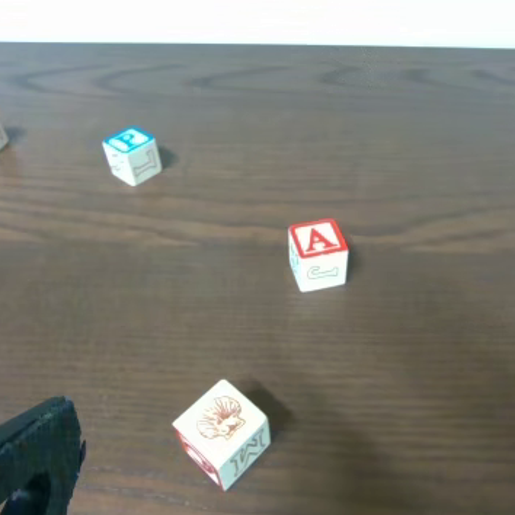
From the camera's view, which side of the block at [221, 426] should you push, right or left, to slide it toward the cube at [317, 249]?
Answer:
left
Were the photo printed and hung upside down on a wall, which of the cube at [317, 249] or the block at [221, 426] would be seen nearer the ceiling?
Answer:
the block
After a 90-degree clockwise rotation of the image, is the block at [221, 426] positioned below or above the cube at [317, 249]?
Answer:
above
